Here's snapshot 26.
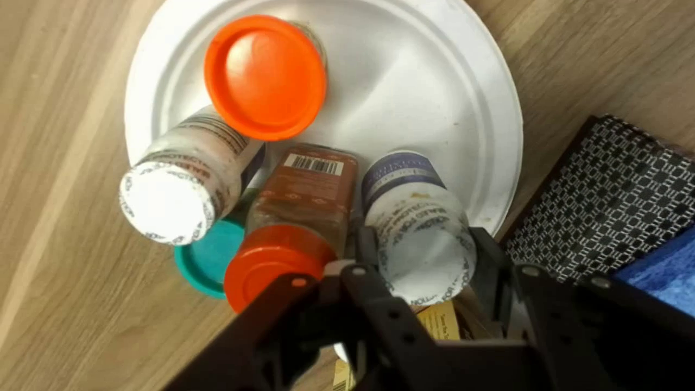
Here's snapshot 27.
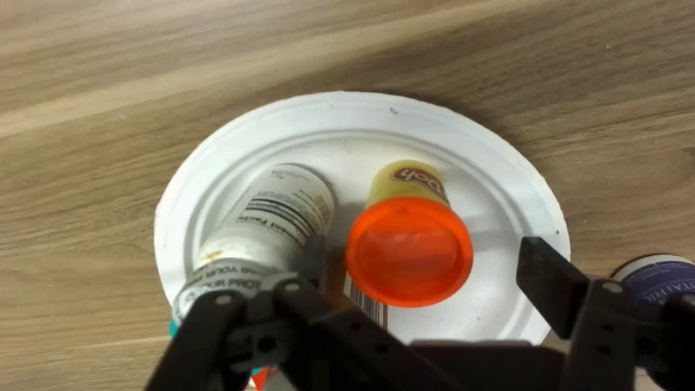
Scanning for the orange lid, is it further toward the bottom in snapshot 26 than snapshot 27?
No.
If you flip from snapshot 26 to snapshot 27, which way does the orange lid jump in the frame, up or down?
Down.
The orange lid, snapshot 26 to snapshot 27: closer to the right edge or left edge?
Right edge.
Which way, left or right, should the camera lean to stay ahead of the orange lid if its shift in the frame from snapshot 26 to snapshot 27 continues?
Right.
